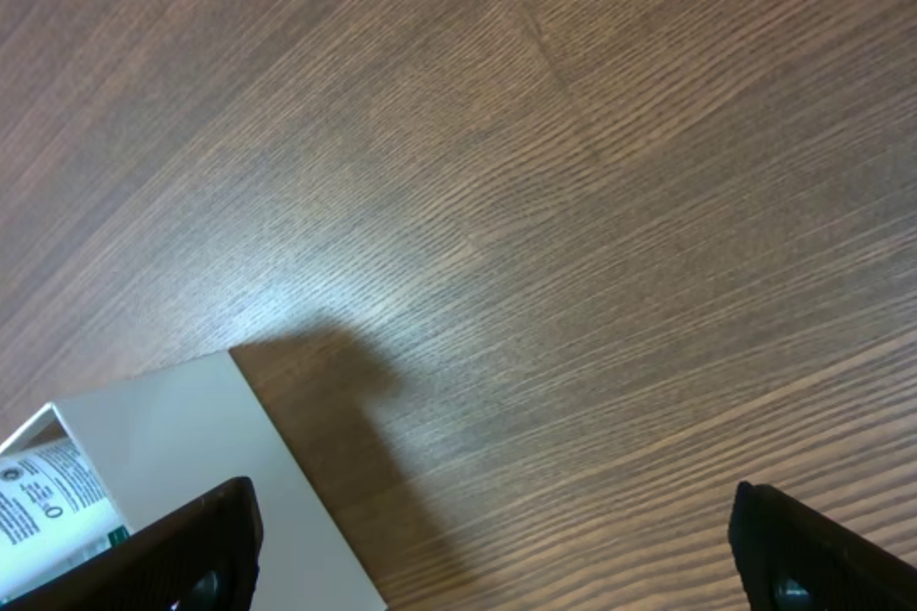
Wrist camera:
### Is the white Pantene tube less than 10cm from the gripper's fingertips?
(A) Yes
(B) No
B

